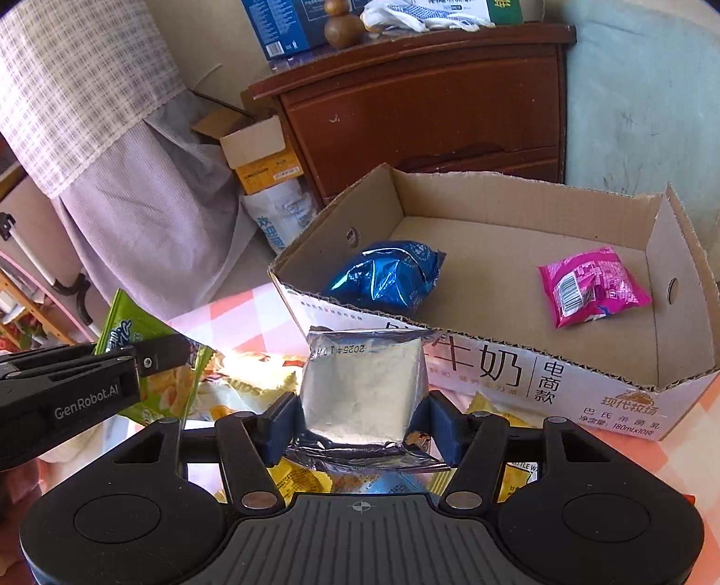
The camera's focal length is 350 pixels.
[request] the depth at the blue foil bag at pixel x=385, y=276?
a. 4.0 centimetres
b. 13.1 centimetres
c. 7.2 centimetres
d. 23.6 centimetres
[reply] d. 23.6 centimetres
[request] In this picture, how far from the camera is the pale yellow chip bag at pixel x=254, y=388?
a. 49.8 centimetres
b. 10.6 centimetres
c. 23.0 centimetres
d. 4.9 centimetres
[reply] c. 23.0 centimetres
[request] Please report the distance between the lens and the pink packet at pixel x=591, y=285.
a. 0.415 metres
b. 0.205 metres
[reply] b. 0.205 metres
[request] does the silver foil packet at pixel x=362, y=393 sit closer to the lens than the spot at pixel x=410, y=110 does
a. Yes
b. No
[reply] a. Yes
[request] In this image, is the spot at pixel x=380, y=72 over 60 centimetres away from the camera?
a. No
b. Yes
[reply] a. No
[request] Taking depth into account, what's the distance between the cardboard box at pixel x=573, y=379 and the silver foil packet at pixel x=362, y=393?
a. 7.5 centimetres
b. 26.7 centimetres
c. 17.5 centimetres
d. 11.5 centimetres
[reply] d. 11.5 centimetres
